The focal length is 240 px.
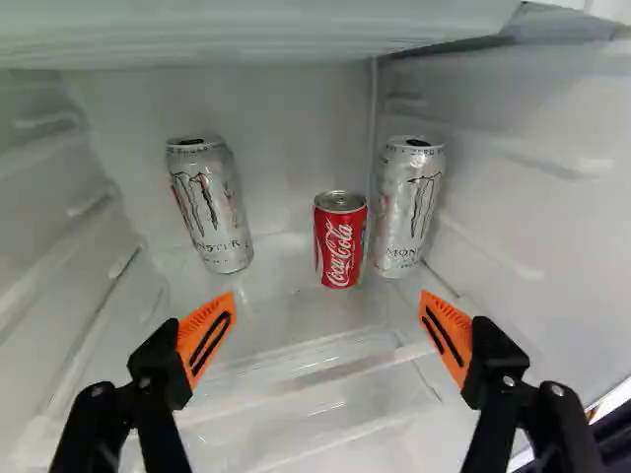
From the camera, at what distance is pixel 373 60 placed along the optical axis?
0.303 metres

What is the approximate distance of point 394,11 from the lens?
9.7cm

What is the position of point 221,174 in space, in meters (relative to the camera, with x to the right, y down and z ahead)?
(-0.107, -0.074, 0.240)

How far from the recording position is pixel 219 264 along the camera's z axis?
288 mm

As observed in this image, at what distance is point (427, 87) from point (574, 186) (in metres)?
0.177

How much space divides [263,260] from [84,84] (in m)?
0.314

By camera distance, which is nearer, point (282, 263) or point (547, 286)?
point (547, 286)

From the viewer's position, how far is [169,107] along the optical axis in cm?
28.0

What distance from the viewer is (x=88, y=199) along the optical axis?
259mm

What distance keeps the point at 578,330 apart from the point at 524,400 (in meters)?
0.112

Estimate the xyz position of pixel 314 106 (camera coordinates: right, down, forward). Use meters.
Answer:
(-0.016, -0.192, 0.320)

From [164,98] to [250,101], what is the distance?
9.9cm

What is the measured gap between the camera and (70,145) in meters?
0.241

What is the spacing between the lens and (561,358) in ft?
0.573

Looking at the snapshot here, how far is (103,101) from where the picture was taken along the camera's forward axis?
261 millimetres

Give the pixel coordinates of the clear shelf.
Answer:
[271, 305]

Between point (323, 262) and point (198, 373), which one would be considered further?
point (323, 262)
